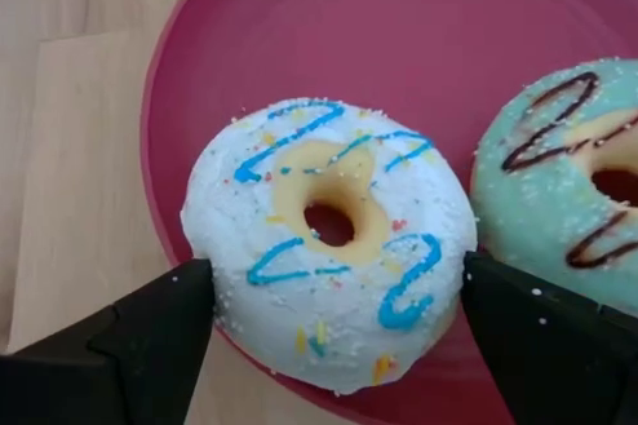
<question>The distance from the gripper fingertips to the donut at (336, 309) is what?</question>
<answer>approximately 2.2 centimetres</answer>
